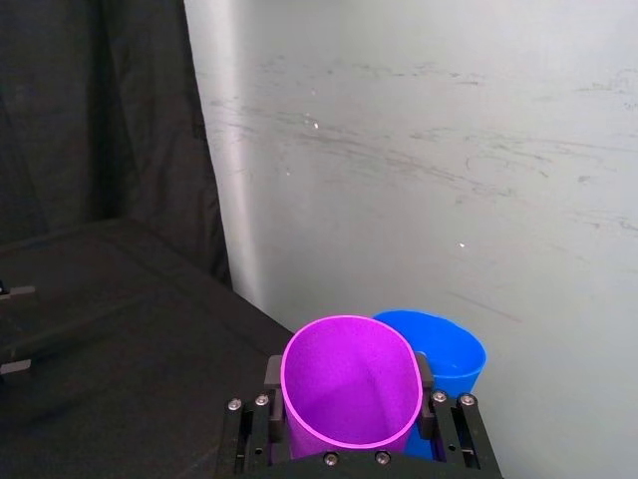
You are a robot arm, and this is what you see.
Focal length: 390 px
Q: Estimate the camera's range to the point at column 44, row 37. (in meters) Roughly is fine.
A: 0.63 meters
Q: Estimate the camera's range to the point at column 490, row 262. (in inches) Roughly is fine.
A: 23 inches
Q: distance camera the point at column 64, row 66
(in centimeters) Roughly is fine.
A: 66 centimeters
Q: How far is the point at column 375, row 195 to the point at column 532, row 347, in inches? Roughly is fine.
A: 13 inches
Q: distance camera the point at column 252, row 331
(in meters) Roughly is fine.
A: 0.48 meters
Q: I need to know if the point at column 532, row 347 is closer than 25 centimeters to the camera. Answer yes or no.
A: No
